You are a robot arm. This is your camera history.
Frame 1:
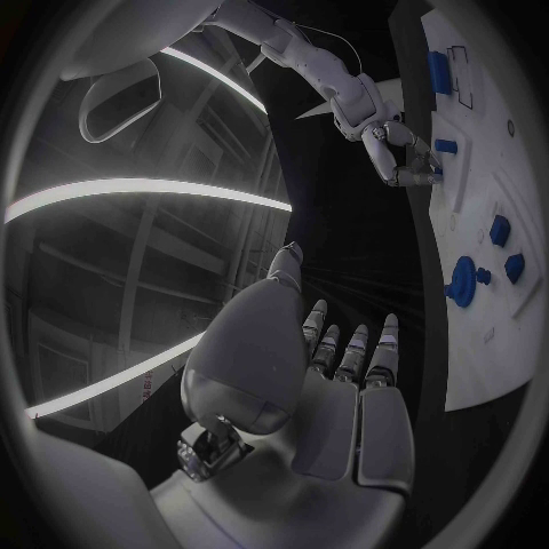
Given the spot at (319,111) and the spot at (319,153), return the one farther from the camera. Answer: the spot at (319,153)
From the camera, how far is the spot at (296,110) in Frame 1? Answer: 3.7 feet
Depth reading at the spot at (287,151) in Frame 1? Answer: 4.7 feet
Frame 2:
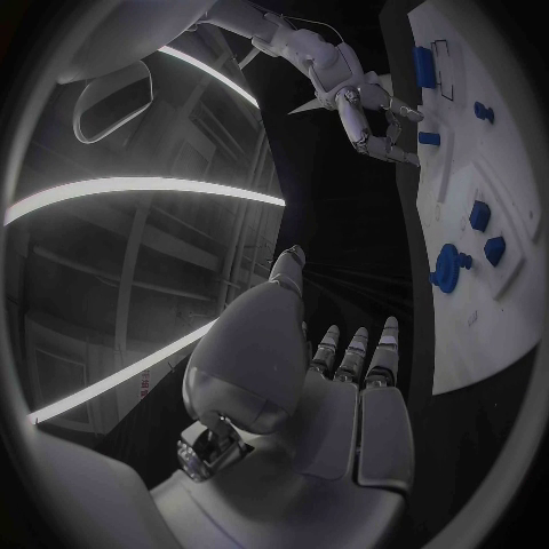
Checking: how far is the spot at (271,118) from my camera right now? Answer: 4.2 feet
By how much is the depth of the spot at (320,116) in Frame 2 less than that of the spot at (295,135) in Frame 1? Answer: 0.8 feet
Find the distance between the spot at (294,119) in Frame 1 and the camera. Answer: 3.9 feet
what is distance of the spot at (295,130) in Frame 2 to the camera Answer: 4.1 feet
